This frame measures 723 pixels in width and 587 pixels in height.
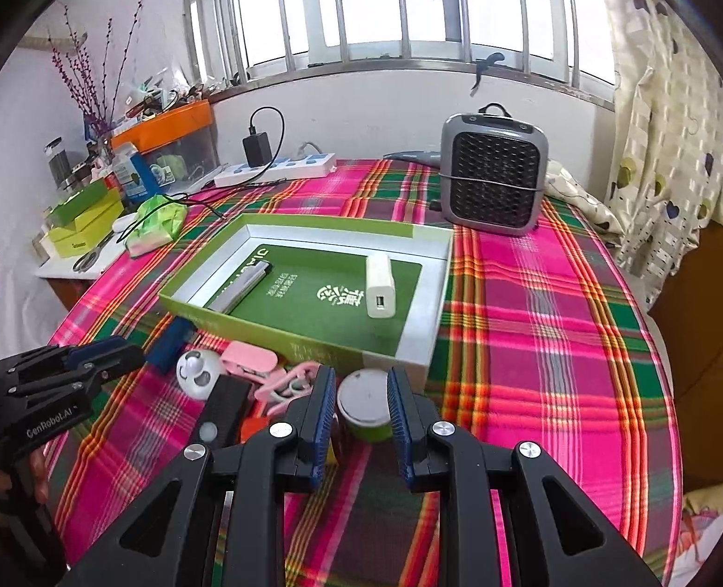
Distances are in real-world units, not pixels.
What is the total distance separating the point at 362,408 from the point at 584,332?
20.0 centimetres

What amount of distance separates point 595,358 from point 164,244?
54.4cm

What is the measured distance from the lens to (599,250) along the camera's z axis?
0.28 m

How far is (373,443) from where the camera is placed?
0.15 m

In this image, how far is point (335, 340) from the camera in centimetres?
21.0

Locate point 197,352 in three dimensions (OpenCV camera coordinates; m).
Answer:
(-0.125, 0.044, 0.188)

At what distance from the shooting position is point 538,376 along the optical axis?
16.9cm

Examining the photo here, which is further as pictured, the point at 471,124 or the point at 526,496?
the point at 471,124

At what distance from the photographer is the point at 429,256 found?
273 millimetres

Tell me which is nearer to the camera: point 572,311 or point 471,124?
point 572,311

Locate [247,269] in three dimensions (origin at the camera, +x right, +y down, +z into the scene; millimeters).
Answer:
(-113, -25, 269)

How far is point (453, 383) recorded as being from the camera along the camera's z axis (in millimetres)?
175

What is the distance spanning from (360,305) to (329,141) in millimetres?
567

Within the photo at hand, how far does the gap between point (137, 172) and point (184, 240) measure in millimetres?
391

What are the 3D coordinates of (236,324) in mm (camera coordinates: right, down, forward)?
(-90, 22, 191)

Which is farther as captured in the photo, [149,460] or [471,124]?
[471,124]

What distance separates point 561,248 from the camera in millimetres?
282

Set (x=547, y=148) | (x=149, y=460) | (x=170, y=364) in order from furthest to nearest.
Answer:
(x=547, y=148) → (x=170, y=364) → (x=149, y=460)

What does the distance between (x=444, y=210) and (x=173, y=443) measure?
1.140 feet

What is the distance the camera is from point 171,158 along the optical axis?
1.771 feet

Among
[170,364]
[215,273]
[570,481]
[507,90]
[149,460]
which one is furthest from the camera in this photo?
[507,90]

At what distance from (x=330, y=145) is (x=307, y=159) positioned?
7.49 inches

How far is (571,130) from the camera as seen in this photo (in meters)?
0.47
